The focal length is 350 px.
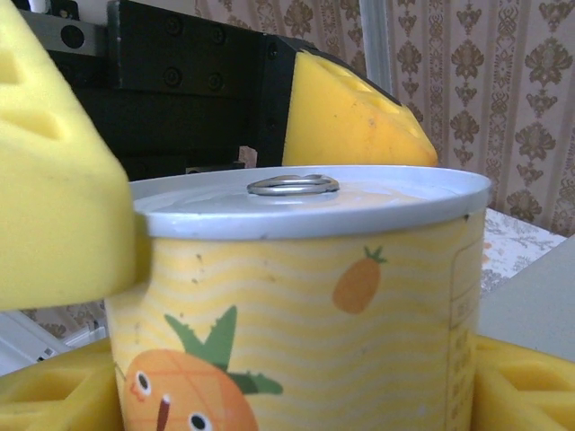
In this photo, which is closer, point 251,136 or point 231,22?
point 251,136

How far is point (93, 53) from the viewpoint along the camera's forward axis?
103 mm

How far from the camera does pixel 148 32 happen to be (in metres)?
0.103

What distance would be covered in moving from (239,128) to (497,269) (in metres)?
0.610

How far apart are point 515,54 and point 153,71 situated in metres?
0.673

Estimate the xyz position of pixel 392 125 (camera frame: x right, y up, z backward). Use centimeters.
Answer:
(2.8, 2.5, -9.8)

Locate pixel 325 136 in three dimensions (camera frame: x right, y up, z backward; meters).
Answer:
(0.012, 0.026, -0.116)

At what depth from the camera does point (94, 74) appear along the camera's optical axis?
0.105 m

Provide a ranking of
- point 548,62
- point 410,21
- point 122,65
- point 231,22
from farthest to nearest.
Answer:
point 410,21 → point 231,22 → point 548,62 → point 122,65

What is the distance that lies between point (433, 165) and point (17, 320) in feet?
1.470

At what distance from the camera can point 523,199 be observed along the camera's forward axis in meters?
0.687

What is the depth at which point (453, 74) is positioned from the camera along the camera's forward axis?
0.696m

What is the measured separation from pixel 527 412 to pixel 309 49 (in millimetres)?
119

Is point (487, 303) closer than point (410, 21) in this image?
Yes

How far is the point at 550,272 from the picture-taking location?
0.508 feet

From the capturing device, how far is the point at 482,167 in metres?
0.735

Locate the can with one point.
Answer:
[305,305]

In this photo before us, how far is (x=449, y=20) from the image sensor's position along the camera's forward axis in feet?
2.135
